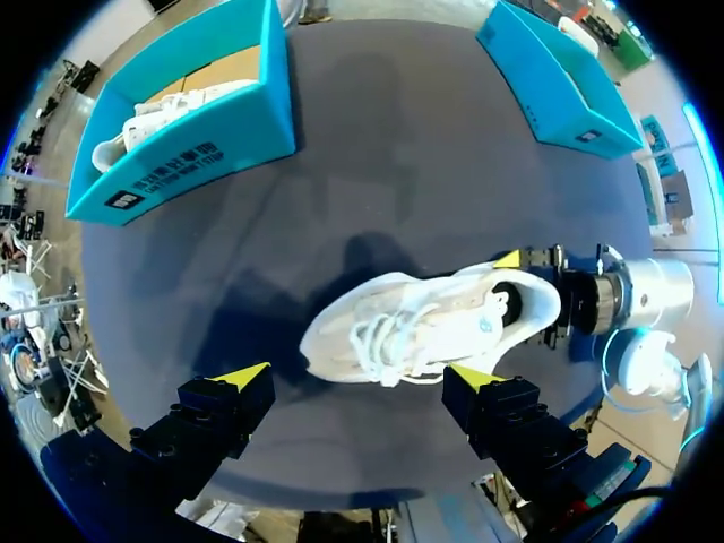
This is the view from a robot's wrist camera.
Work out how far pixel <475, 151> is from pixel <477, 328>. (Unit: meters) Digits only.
0.255

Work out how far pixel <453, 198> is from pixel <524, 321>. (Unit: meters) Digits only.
0.181

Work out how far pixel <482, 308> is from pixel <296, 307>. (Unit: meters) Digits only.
0.209

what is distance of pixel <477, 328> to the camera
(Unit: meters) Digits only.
0.196

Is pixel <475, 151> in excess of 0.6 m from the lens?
No

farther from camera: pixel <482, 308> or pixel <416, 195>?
pixel <416, 195>

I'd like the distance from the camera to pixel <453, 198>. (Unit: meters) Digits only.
0.288

